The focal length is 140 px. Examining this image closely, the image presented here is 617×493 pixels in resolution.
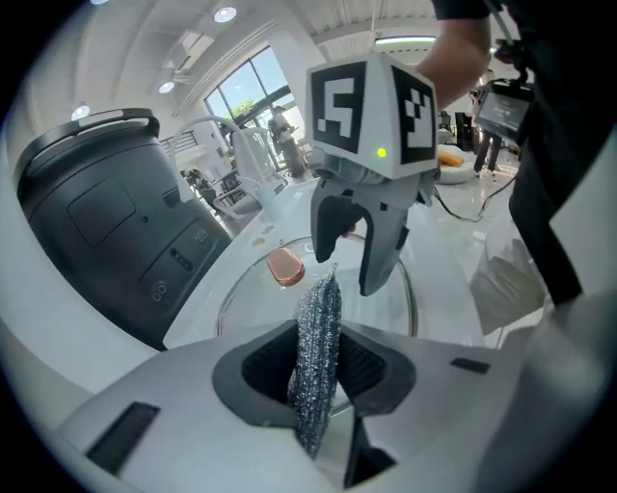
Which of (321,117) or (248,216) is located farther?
(248,216)

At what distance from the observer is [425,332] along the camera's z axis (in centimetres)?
12.1

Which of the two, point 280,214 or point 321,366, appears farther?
point 280,214

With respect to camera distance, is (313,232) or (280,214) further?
(280,214)

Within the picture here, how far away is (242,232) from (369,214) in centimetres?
41.7

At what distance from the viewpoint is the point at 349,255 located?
0.28 m

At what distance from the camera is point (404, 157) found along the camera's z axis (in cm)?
6.0

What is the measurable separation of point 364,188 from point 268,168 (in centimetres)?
131.4

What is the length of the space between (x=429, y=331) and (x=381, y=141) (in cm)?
19.0

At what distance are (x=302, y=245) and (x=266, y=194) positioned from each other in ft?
0.69

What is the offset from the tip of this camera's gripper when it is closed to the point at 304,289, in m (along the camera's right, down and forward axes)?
(-0.020, 0.027, 0.141)

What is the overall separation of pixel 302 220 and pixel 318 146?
35.5 centimetres

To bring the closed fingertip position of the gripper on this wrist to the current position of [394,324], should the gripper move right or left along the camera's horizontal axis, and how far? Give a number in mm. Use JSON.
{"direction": "right", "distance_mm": 93}

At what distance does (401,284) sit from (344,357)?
159mm

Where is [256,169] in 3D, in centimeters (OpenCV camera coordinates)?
(-16.3, -22.7, 39.3)

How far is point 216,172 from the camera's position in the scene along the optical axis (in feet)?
17.38

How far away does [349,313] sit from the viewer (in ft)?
0.63

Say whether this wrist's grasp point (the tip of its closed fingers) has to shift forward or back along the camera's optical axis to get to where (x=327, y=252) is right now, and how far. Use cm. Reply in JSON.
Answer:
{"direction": "forward", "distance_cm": 9.2}

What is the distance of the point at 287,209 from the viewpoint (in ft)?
1.72

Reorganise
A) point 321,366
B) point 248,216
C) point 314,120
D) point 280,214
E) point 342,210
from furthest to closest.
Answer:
point 248,216 > point 280,214 > point 342,210 > point 314,120 > point 321,366

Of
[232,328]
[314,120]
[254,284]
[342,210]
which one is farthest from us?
[254,284]

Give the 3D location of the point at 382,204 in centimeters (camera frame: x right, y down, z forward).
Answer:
(5.7, -3.2, 10.7)

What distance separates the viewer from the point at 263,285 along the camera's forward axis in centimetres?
27.7

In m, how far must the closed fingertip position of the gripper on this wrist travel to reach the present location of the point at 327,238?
0.10

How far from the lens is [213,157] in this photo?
4.92 meters

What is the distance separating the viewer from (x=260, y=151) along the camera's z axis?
3.338ft

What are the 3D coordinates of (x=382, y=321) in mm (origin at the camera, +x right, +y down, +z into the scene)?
(90, 97, 159)
